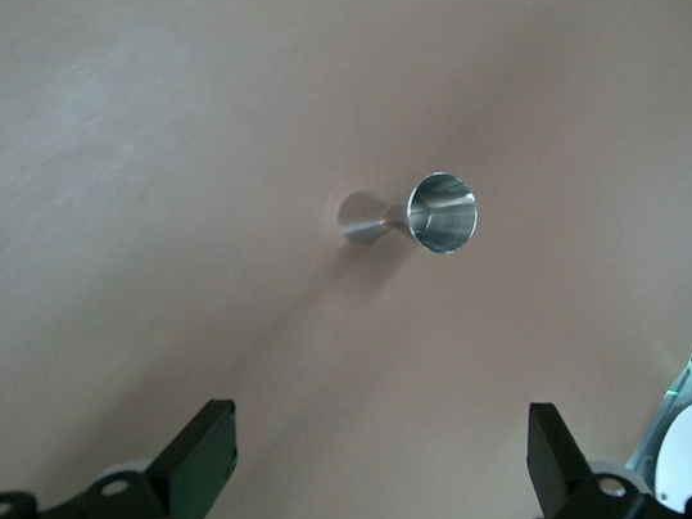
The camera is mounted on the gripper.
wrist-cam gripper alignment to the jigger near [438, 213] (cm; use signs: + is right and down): [2.5, -5.4]
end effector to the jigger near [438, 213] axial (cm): 16.3
